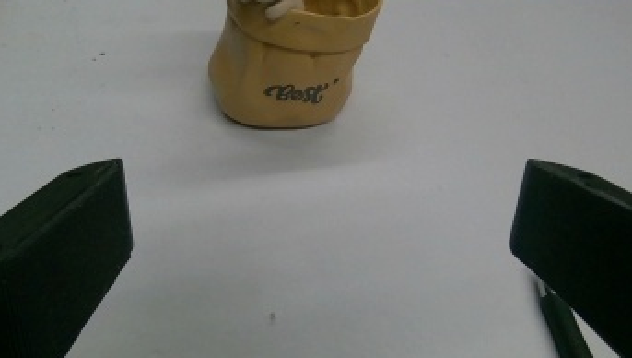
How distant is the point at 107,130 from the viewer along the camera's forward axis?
0.690 ft

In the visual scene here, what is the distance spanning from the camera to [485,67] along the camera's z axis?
0.328 metres

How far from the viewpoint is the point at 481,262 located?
8.44 inches

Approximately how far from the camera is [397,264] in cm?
20.2

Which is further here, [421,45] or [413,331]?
[421,45]

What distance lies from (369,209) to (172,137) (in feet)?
0.378

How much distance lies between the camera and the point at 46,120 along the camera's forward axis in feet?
0.672

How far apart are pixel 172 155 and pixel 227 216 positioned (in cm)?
4.8

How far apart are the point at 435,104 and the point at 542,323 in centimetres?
15.2

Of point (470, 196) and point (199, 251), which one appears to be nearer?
point (199, 251)

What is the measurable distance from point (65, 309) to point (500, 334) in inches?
7.36

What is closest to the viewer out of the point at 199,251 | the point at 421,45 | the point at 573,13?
the point at 199,251

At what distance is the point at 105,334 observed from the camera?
152mm

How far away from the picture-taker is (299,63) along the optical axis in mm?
199

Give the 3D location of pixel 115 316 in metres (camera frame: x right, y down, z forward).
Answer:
(-0.081, 0.055, 0.157)

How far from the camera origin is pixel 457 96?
297mm

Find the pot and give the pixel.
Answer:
[297, 43]

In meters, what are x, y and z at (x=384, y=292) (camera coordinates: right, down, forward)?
(0.032, 0.053, 0.191)
